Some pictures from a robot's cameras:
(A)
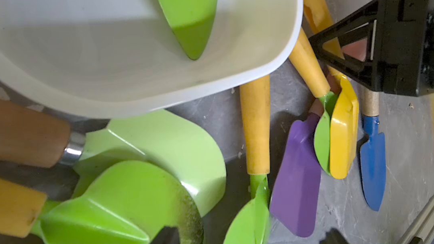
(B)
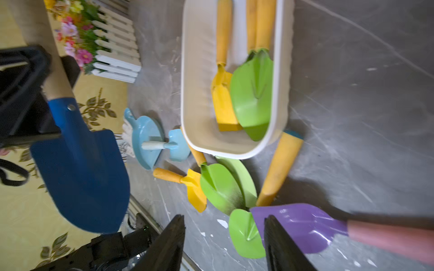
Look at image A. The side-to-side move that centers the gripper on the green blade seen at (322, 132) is 74 millimetres to the right.
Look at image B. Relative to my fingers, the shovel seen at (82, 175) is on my left.
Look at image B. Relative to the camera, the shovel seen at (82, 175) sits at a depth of 135 millimetres.
